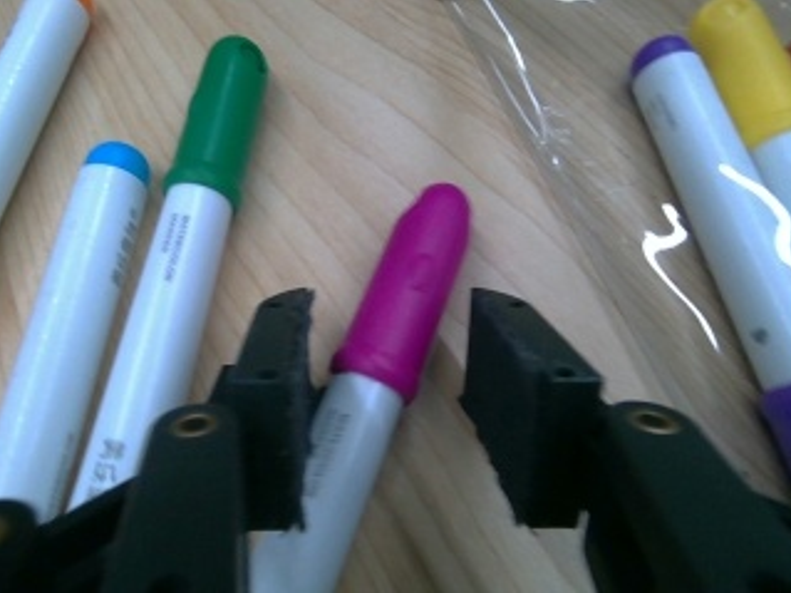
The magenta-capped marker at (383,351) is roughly 1.5cm across.
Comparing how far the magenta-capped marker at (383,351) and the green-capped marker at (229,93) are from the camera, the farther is the green-capped marker.
